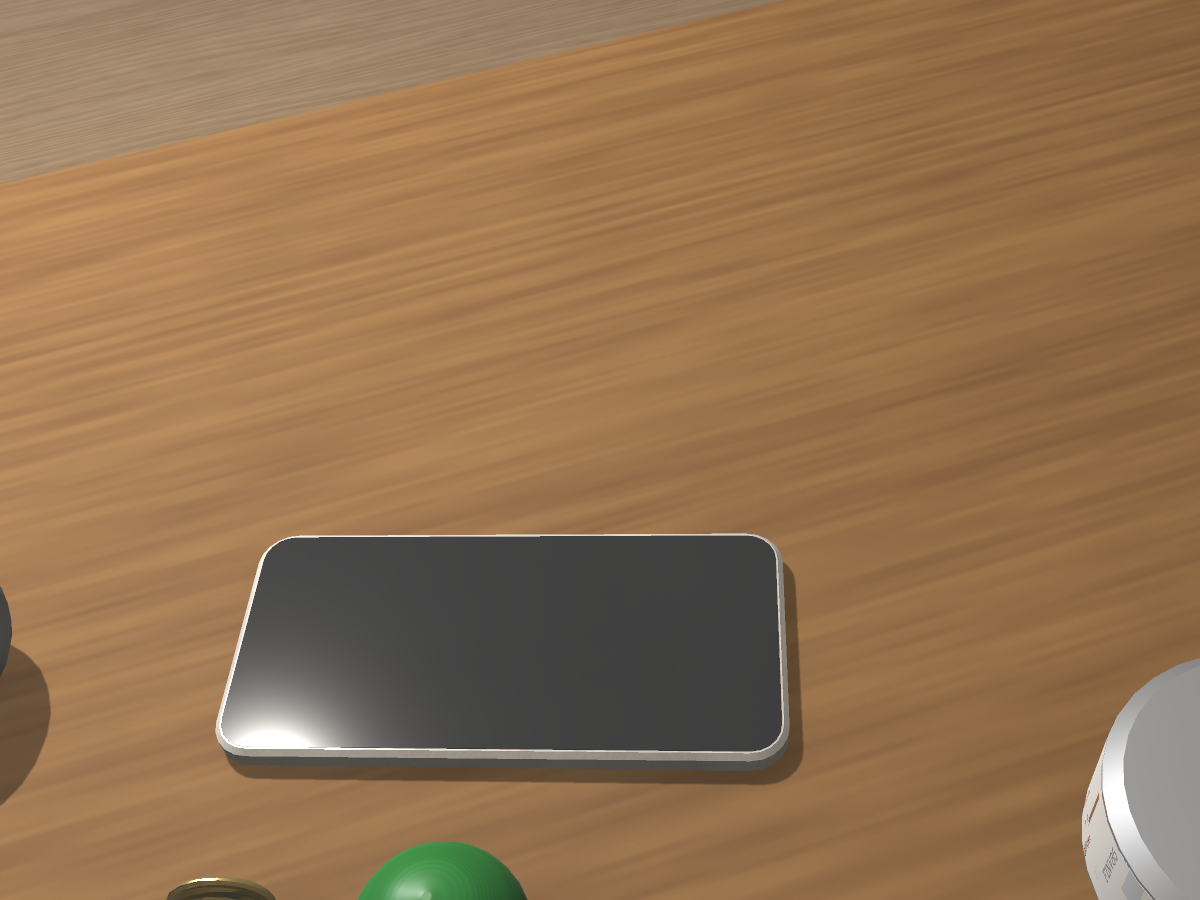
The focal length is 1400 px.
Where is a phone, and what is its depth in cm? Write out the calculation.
Pixel: (512, 653)
Edges: (235, 652), (786, 652)
Size in the image = 786 - 235 = 551 px
Physical size ≈ 15.6 cm
Distance from the camera = focal length * physical size / size in the image = 1400 * 15.6 / 551 = 39.6 cm
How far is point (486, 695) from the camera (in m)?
0.39
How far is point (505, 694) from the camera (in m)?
0.39
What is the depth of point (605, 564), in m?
0.41
